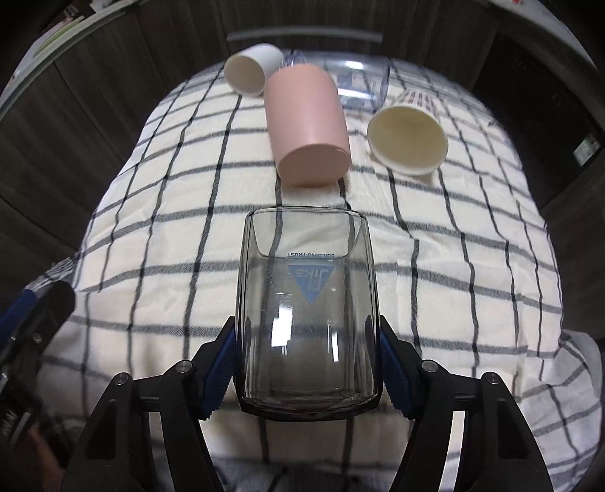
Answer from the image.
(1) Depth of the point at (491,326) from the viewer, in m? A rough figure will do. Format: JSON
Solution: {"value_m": 0.15}
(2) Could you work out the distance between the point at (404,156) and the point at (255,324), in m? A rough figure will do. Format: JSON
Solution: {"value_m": 0.20}
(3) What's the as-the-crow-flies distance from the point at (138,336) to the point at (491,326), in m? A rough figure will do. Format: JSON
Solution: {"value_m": 0.31}
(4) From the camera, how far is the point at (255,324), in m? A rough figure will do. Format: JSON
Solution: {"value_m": 0.10}
